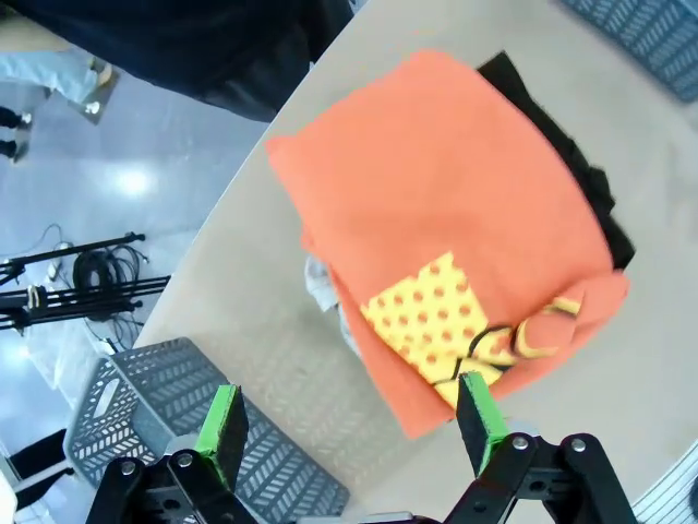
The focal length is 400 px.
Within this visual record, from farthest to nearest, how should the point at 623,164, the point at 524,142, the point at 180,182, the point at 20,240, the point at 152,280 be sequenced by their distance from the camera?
the point at 20,240 → the point at 180,182 → the point at 152,280 → the point at 623,164 → the point at 524,142

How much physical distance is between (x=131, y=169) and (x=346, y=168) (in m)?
1.692

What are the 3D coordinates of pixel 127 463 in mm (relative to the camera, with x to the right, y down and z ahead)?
(-59, 53, 84)

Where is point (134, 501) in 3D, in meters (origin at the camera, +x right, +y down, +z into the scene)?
(-0.053, 0.059, 0.076)

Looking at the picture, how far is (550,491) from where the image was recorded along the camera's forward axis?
83 millimetres

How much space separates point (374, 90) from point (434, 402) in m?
0.205

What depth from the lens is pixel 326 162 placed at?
23.6 centimetres

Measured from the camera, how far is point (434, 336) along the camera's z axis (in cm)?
21.4

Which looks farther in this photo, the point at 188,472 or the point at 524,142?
the point at 524,142

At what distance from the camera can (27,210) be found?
1.883m

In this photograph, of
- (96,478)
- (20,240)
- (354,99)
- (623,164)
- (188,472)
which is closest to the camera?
(188,472)

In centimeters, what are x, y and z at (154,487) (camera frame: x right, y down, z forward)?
(-5.0, 5.8, 8.2)

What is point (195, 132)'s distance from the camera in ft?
4.740

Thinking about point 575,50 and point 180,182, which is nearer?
point 575,50

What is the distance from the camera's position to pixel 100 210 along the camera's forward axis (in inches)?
64.73

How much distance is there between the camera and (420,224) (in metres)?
0.217

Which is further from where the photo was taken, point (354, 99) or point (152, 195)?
point (152, 195)

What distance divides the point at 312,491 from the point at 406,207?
1.020 ft

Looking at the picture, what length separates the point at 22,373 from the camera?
2.107 metres

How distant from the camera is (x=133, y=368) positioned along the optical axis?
1.100ft

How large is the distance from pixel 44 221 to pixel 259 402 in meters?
2.223

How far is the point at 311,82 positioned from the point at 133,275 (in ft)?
5.103

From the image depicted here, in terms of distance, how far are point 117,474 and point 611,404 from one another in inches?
16.10
